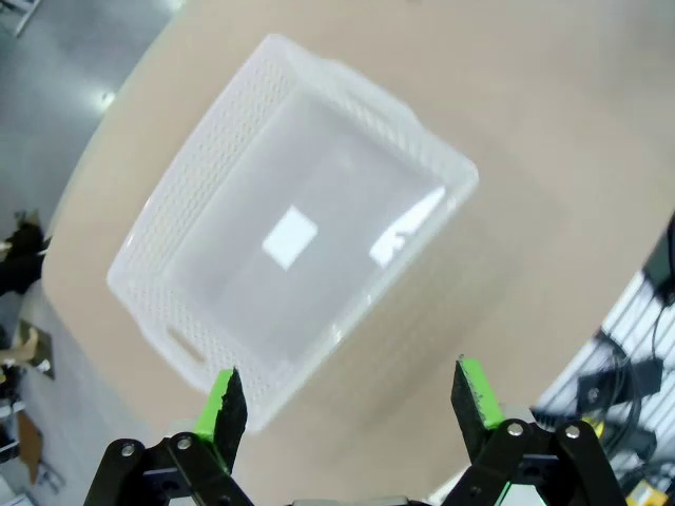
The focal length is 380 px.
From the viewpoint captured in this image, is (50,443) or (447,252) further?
(50,443)

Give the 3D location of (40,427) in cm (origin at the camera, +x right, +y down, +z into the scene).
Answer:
(-175.2, 100.0, 159.8)

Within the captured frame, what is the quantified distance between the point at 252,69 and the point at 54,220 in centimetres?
174.4

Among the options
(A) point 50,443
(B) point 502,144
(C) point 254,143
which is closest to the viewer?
(B) point 502,144

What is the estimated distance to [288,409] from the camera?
378 mm

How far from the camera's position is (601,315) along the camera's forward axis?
0.306m

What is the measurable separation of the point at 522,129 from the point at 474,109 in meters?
0.050

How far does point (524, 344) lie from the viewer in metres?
0.325

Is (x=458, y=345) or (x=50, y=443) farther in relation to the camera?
(x=50, y=443)

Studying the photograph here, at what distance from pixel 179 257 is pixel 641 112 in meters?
0.524

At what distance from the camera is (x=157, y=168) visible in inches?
15.53

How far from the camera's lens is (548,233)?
316mm

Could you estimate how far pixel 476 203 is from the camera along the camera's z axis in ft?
1.079

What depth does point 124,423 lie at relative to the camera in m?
1.402

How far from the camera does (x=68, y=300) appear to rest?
0.438 metres

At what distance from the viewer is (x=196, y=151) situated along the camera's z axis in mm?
319

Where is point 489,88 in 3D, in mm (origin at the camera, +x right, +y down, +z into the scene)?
(146, -163, 320)

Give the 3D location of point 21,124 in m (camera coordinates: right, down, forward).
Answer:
(-1.801, -0.762, 1.539)

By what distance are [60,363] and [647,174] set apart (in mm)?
2125

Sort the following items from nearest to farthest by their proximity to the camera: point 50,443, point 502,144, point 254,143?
point 502,144 < point 254,143 < point 50,443

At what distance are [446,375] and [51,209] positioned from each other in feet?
6.279

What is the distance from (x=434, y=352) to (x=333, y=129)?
0.763 feet

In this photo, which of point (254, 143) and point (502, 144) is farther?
point (254, 143)
